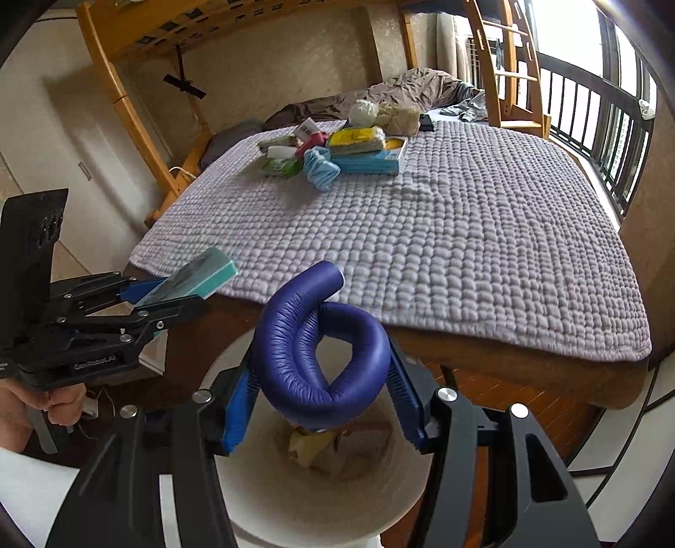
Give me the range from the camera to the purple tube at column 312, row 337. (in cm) 11.1 centimeters
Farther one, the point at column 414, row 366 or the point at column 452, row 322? The point at column 452, row 322
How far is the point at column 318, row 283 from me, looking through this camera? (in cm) 12.0 centimeters
